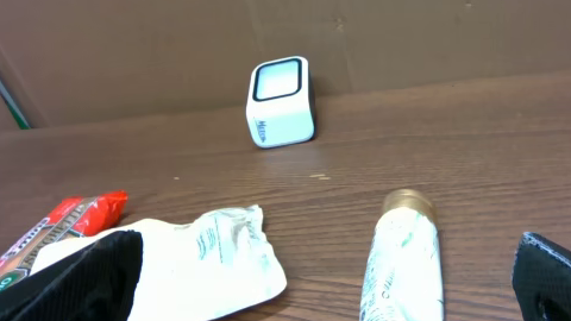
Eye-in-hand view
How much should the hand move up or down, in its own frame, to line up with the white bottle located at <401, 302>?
It's 134 mm down.

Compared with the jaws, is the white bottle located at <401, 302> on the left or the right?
Right, no doubt.

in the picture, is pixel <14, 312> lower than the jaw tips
Yep.

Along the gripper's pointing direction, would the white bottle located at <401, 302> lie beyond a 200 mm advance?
nope

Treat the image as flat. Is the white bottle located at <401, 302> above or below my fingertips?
In the image, the white bottle located at <401, 302> is below the fingertips.

